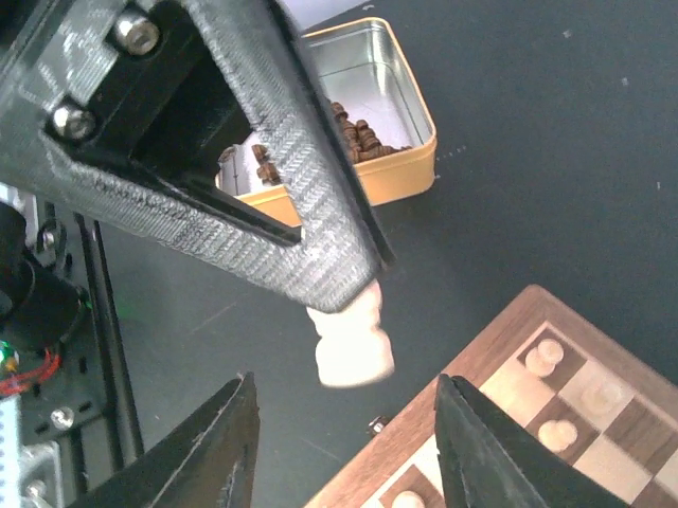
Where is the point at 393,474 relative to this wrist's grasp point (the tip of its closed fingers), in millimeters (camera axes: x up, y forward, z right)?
(-98, 151, 32)

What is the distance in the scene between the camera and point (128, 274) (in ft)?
1.241

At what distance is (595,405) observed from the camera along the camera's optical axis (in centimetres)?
24.4

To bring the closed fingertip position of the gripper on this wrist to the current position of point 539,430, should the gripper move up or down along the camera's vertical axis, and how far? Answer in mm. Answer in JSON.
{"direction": "down", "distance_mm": 70}

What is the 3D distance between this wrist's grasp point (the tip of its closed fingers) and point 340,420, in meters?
0.210

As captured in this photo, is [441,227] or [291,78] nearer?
[291,78]

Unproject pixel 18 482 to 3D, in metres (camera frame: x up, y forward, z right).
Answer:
(-0.166, 0.301, -0.231)

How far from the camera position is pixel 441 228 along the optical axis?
347 mm

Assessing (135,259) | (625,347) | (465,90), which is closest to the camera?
(625,347)

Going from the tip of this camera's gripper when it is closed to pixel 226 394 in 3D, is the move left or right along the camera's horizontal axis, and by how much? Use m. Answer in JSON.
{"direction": "left", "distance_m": 0.024}

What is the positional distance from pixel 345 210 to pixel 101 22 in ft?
0.180

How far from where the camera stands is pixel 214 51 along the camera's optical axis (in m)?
0.073

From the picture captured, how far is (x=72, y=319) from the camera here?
1.114 feet

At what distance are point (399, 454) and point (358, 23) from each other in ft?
1.260

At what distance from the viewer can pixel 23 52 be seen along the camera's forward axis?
74 millimetres

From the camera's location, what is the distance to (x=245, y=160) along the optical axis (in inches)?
16.56

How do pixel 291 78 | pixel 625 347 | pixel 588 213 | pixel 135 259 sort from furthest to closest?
pixel 135 259 → pixel 588 213 → pixel 625 347 → pixel 291 78

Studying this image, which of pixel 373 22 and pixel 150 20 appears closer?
pixel 150 20

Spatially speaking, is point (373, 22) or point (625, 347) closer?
point (625, 347)

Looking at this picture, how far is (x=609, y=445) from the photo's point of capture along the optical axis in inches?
9.19

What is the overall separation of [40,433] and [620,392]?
405 mm

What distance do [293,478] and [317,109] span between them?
266mm

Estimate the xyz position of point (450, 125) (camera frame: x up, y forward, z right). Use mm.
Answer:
(125, 398, 112)

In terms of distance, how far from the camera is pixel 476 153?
0.377m

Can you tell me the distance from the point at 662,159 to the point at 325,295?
0.388m

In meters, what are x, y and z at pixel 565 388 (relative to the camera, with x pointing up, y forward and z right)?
(-0.082, 0.251, 0.141)

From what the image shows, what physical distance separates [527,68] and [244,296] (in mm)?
358
